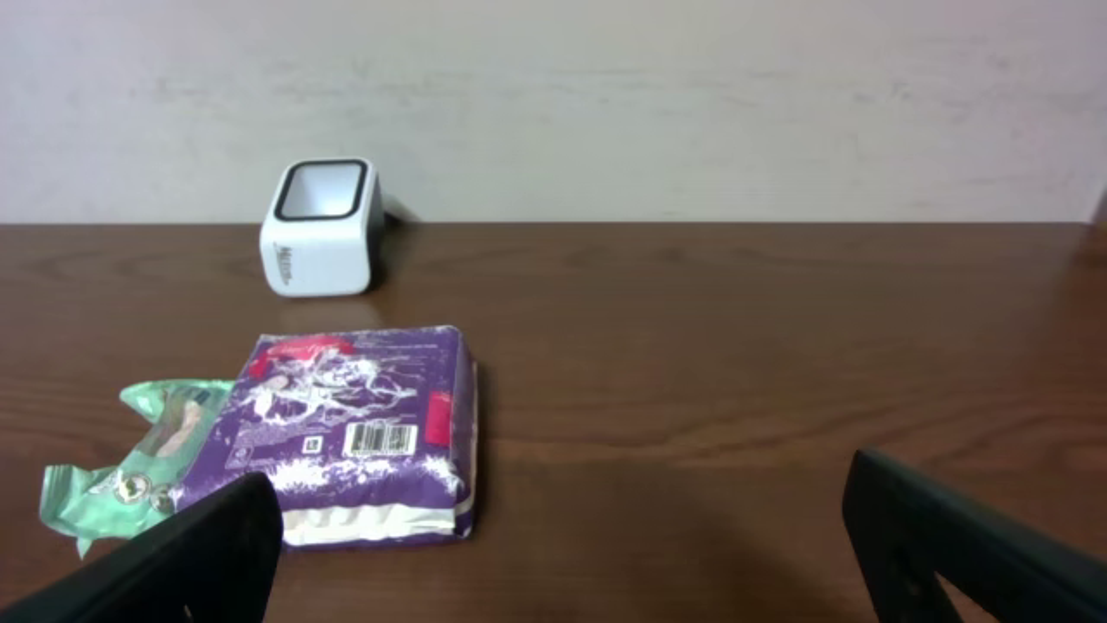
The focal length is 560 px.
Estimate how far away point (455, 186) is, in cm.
59.5
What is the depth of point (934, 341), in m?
0.408
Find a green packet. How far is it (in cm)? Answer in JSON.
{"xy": [106, 502], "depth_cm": 24.8}
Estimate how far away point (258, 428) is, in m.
0.262
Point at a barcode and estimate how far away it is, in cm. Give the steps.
Position in the image: (374, 440)
Edge pixels: (346, 439), (415, 439)
Size in pixels = 415 - 346 = 69 px
Real size ~ 3.1 cm
Depth = focal length * real size / size in pixels = 560 * 3.1 / 69 = 25.2 cm
